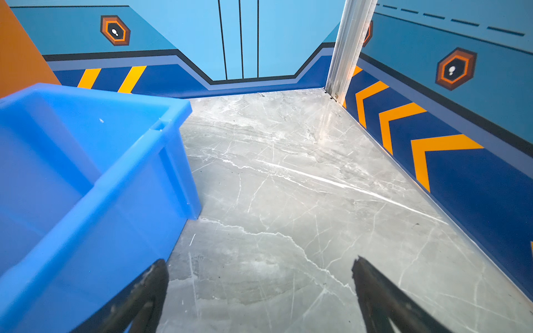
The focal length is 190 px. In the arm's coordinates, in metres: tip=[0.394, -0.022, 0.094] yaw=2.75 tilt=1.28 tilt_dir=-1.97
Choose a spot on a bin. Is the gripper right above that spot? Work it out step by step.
Bin: pixel (98, 196)
Spot straight below the gripper: (257, 308)
Gap right in the image ≈ -0.077 m
Gap up in the image ≈ 0.021 m
Image right, in the arm's axes = (cos(yaw), sin(yaw)) = (cos(2.75), sin(2.75)) = (-0.924, 0.382)
Image up, in the arm's axes = (-sin(yaw), cos(yaw)) = (-0.382, -0.924)
Move = gap right · image right + gap up · image up = -0.077 · (-0.924, 0.382) + 0.021 · (-0.382, -0.924) = (0.063, -0.049) m
Target = tip + move = (0.394, -0.022) + (0.063, -0.049) = (0.457, -0.071) m
Length of the move = √(0.063² + (-0.049)²) = 0.080 m
Lined up (within 0.02 m)? 0.080 ≥ 0.02, so no
